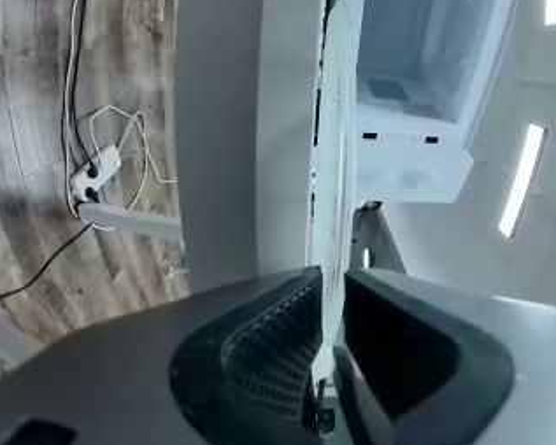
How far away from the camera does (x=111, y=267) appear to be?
3.257 ft

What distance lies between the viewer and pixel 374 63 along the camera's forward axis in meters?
0.464

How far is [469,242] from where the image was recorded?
326.6cm

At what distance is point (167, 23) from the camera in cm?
91.0

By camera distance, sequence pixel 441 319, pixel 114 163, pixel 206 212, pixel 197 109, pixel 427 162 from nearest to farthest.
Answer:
pixel 441 319, pixel 197 109, pixel 206 212, pixel 427 162, pixel 114 163

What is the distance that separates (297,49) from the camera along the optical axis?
8.6 cm

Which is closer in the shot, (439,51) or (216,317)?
(216,317)

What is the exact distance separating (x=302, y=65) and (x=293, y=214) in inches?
2.48

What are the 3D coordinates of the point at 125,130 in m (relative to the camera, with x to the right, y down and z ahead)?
(-0.583, -0.305, 0.915)

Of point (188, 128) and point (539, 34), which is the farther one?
point (539, 34)

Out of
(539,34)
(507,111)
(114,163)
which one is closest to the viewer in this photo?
(114,163)

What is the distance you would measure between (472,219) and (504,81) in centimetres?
217.3

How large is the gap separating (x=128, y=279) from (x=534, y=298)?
3709 mm

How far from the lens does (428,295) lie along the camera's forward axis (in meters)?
0.079

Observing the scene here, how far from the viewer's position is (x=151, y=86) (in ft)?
3.211

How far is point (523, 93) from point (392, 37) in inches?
143.18

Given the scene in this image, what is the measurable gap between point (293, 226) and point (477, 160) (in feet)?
14.600

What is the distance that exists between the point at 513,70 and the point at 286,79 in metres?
4.321

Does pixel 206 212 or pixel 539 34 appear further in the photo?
pixel 539 34

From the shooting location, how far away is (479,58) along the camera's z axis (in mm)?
233

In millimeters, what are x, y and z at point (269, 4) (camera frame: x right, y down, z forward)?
(-7, -82, 79)

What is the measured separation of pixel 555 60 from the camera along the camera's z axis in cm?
158.3

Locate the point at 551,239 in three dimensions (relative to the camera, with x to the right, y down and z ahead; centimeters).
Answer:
(287.3, 43.6, 203.8)
